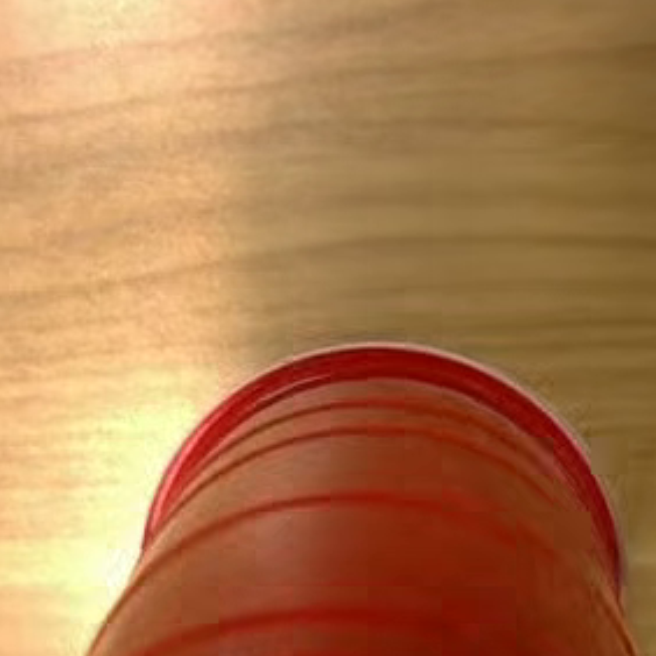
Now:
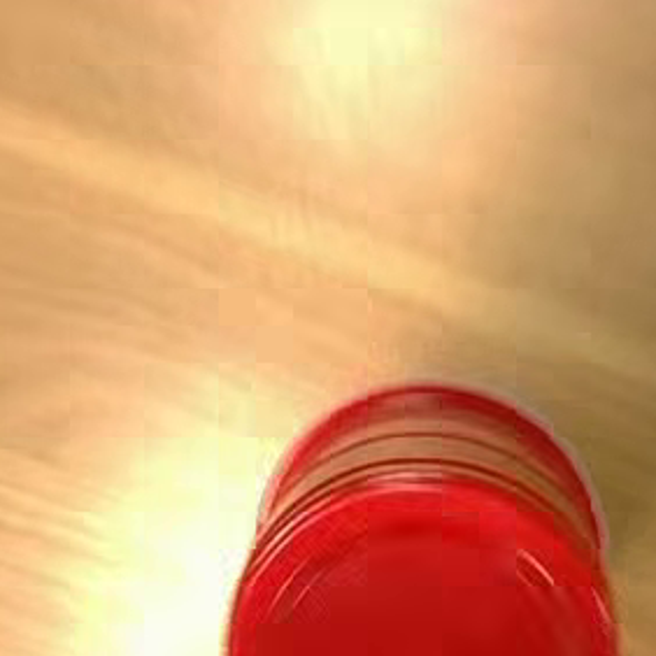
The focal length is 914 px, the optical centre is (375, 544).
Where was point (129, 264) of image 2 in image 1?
out of view
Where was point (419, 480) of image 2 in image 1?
moved
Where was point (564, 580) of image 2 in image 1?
moved
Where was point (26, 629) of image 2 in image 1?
out of view
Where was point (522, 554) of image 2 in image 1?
moved
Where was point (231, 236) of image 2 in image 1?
out of view
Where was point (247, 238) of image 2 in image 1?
out of view
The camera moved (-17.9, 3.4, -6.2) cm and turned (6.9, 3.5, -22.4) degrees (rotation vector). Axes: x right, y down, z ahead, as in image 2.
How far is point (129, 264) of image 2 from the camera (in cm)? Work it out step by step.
In image 1: out of view, so can't triangulate
Depth ~ 24.3 cm
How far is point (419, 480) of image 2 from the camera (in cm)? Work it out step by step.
In image 1: it moved, so can't triangulate
Depth ~ 13.8 cm
